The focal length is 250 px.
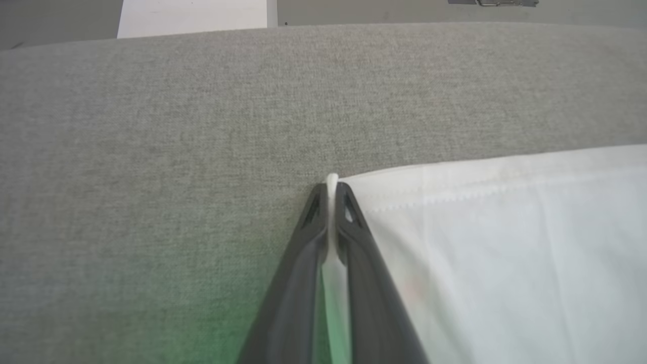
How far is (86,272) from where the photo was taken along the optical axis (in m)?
0.08

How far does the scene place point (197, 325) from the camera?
0.08 m

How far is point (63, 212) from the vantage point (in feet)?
0.28

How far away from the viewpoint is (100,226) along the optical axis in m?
0.08

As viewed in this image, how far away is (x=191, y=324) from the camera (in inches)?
3.09

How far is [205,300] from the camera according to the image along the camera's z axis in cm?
8.0

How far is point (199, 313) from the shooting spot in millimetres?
79

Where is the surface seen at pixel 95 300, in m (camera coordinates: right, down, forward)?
(-0.076, 0.042, 0.077)

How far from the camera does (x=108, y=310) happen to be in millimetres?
77

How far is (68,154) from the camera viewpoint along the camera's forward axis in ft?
0.30
